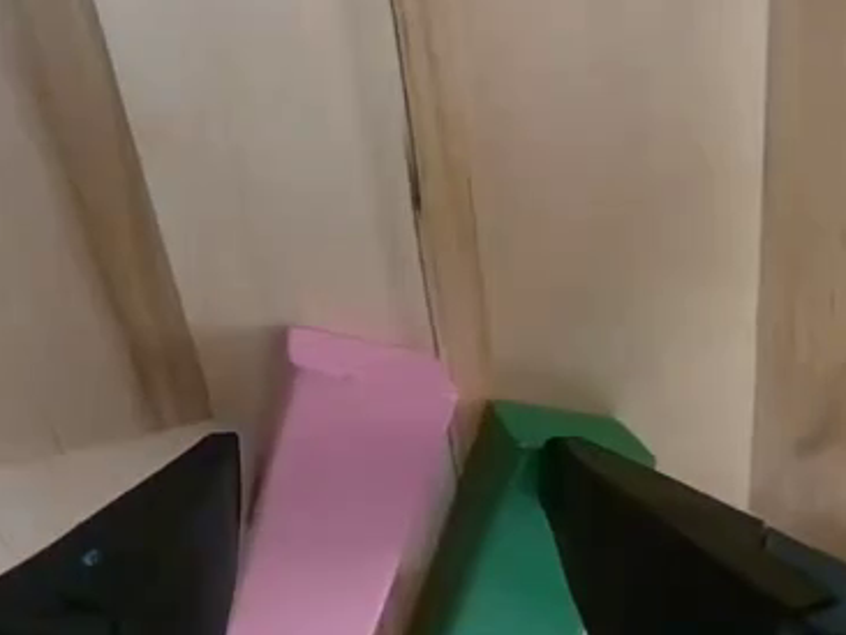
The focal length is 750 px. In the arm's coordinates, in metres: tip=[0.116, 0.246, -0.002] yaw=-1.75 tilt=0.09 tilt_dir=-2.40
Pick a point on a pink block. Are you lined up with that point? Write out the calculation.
Pink block: at (334, 525)
Spot straight below the gripper: (417, 462)
Offset right in the picture ≈ -0.012 m
Offset up in the picture ≈ -0.007 m
Picture right, in the arm's axes = (cos(yaw), sin(yaw)) = (cos(-1.75), sin(-1.75)) = (-0.178, -0.984)
Picture up, in the arm's axes = (-sin(yaw), cos(yaw)) = (0.984, -0.178)
Move = offset right × picture right + offset up × picture up = -0.012 × (-0.178, -0.984) + (-0.007) × (0.984, -0.178) = (-0.005, 0.013) m
Goal = tip + move = (0.116, 0.246) + (-0.005, 0.013) = (0.111, 0.259) m
Distance to move = √((-0.005)² + 0.013²) = 0.014 m
Lined up (within 0.02 m)? 0.014 < 0.02, so yes
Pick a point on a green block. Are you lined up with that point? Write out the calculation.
Green block: at (502, 566)
Spot straight below the gripper: (417, 462)
Offset right in the picture ≈ 0.013 m
Offset up in the picture ≈ -0.018 m
Picture right, in the arm's axes = (cos(yaw), sin(yaw)) = (cos(-1.75), sin(-1.75)) = (-0.178, -0.984)
Picture up, in the arm's axes = (-sin(yaw), cos(yaw)) = (0.984, -0.178)
Move = offset right × picture right + offset up × picture up = 0.013 × (-0.178, -0.984) + (-0.018) × (0.984, -0.178) = (-0.020, -0.010) m
Goal = tip + move = (0.116, 0.246) + (-0.020, -0.010) = (0.096, 0.236) m
Distance to move = √((-0.020)² + (-0.010)²) = 0.022 m
Lined up (within 0.02 m)? 0.022 ≥ 0.02, so no
